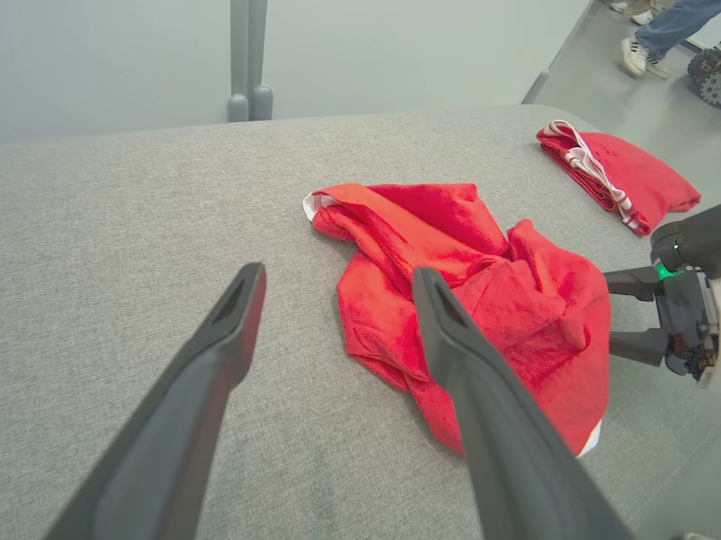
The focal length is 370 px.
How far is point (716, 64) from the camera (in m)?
1.771
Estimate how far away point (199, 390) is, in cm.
6.9
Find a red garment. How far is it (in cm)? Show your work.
Location: (635, 186)
Opposite edges: (551, 123), (668, 211)
Span in pixels = sqrt((668 - 551)^2 + (211 - 123)^2) = 146 px
Real span: about 17.3 cm
Depth = focal length * real span / span in pixels = 370 * 17.3 / 146 = 43.8 cm
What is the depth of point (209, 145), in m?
0.359
